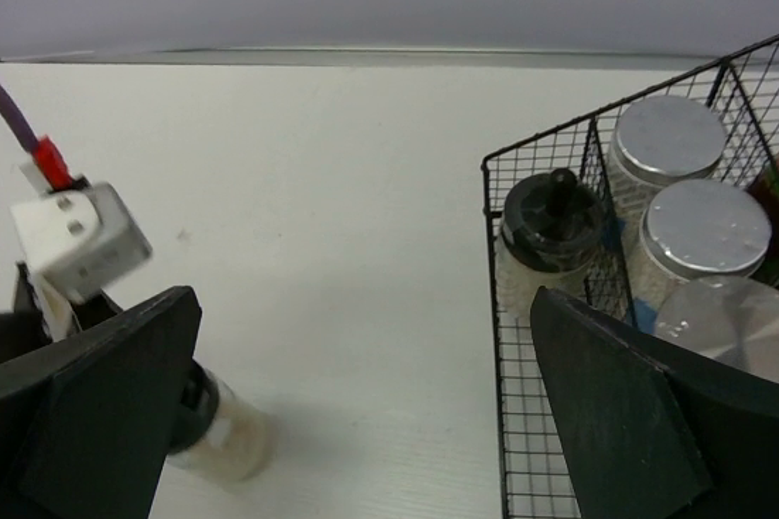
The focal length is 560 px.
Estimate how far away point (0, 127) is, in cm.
75.3
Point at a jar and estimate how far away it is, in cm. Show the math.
Position in the image: (703, 228)
Opposite edges: (659, 194), (705, 275)
Size in the image = √((705 − 659)² + (275 − 194)²) = 93 px
Actual size ≈ 4.7 cm
Distance = focal length × actual size ÷ size in the image = 560 × 4.7 ÷ 93 = 28.3 cm
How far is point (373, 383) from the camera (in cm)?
45.5
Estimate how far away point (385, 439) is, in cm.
42.9
